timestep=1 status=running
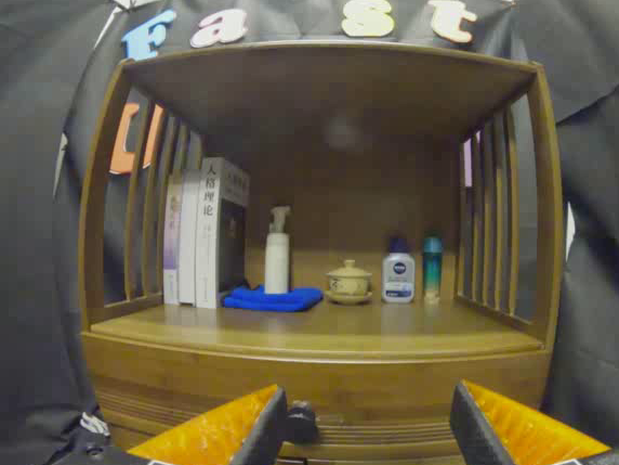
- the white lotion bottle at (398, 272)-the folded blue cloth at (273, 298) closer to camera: the folded blue cloth
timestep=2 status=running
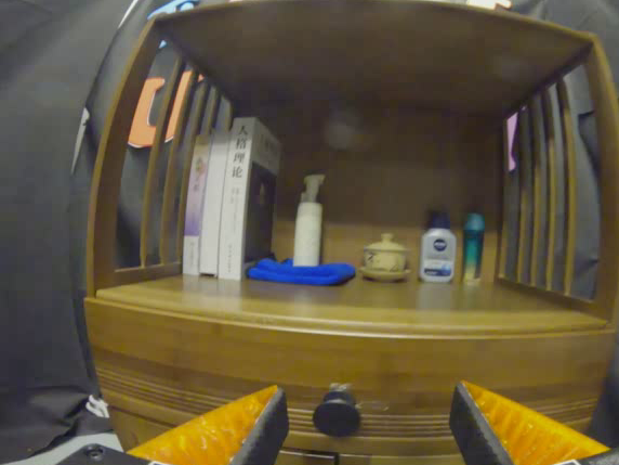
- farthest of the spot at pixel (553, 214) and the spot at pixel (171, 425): the spot at pixel (553, 214)
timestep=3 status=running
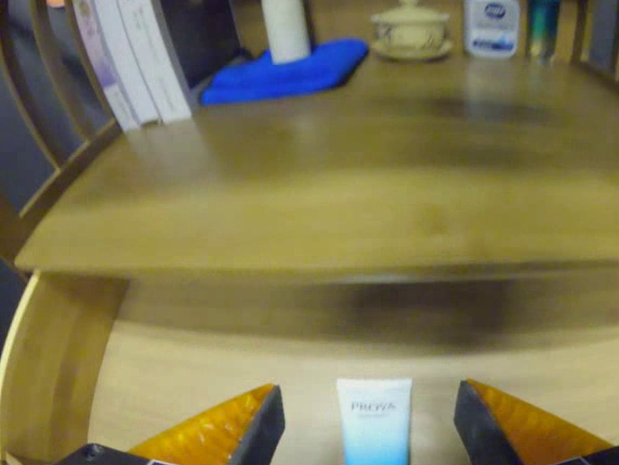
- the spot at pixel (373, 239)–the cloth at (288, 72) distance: 22cm
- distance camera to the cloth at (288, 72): 28cm
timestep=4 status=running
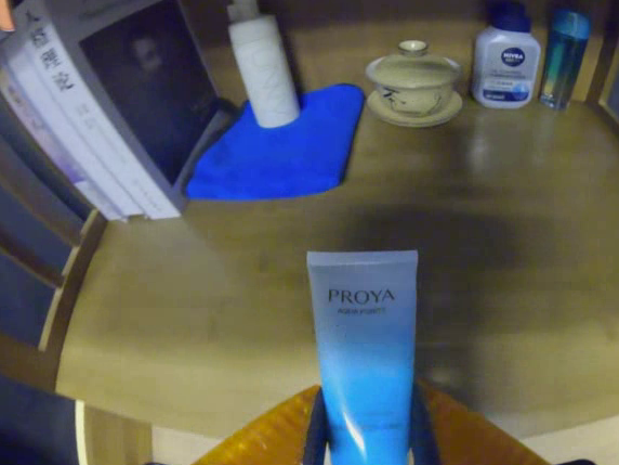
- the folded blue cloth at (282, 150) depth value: 28cm
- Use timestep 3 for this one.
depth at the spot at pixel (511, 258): 12cm
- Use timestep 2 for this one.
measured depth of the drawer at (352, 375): 26cm
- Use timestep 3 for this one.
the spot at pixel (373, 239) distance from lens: 14cm
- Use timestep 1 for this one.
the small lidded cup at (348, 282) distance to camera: 59cm
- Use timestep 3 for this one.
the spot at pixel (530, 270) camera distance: 12cm
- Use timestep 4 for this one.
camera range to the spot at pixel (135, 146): 23cm
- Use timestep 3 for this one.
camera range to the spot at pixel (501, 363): 18cm
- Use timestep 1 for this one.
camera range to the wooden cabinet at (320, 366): 31cm
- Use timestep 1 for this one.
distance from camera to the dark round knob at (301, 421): 27cm
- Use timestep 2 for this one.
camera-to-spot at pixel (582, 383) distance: 22cm
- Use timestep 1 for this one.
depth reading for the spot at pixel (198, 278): 53cm
